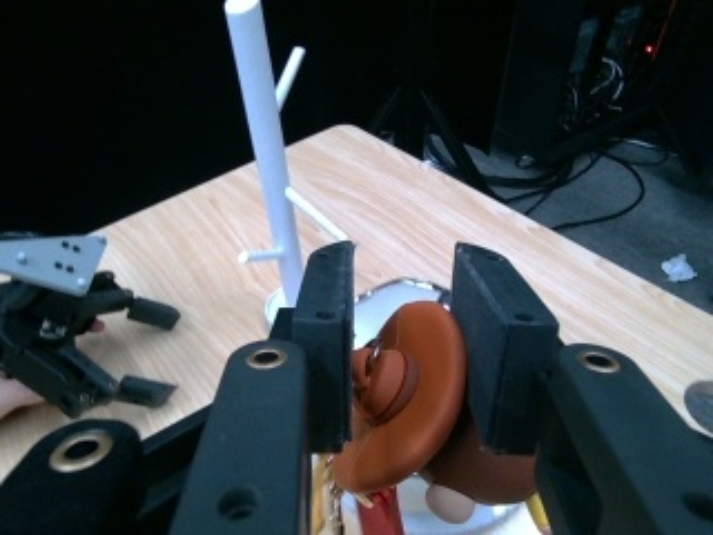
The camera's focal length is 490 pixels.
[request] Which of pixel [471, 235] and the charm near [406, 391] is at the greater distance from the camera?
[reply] Pixel [471, 235].
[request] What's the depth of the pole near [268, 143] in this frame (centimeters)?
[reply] Roughly 30.8 cm.
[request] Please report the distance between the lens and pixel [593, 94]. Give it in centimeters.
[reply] I'd estimate 168.1 cm.
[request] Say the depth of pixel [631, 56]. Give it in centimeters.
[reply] Its depth is about 168.2 cm.
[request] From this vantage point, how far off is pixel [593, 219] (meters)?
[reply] The camera is 1.510 m from pixel [593, 219].
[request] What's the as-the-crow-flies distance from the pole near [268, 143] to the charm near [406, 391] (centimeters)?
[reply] About 24.4 cm, straight-line.
